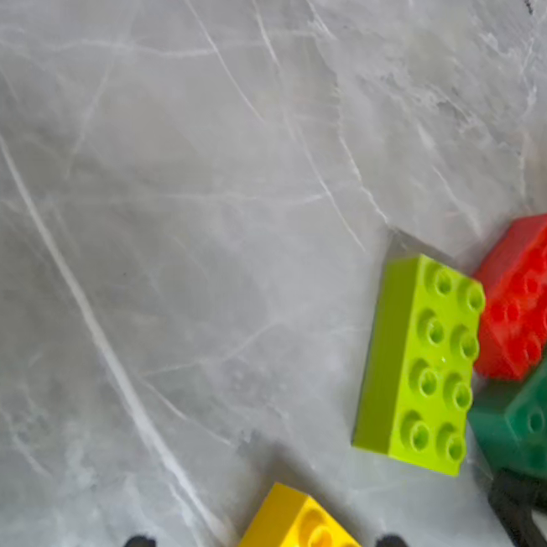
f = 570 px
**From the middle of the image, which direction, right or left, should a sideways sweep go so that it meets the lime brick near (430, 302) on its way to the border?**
Right.

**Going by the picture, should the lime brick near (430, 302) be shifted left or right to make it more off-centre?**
Right.

